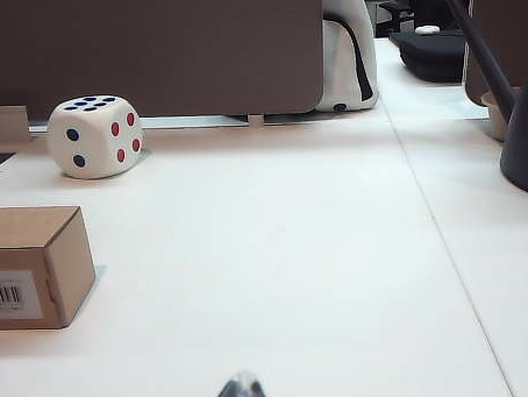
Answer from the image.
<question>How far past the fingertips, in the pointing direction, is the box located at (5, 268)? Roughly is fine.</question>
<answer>Approx. 0.21 metres</answer>
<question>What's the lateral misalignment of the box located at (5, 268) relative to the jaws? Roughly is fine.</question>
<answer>Left by 0.19 metres</answer>
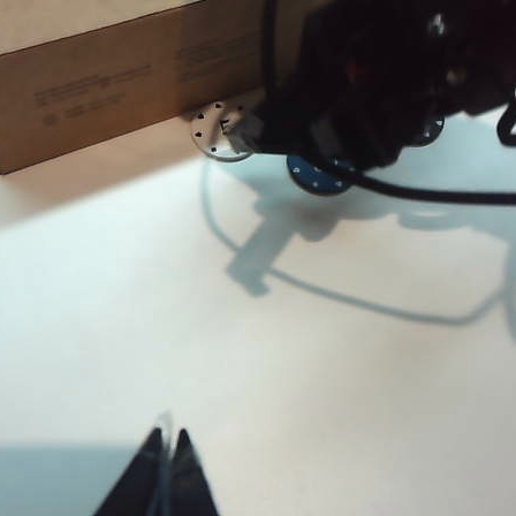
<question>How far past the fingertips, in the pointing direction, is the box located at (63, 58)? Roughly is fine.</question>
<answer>Approx. 0.16 metres</answer>
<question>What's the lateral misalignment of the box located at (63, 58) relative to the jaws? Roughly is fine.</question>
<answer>Left by 0.06 metres</answer>
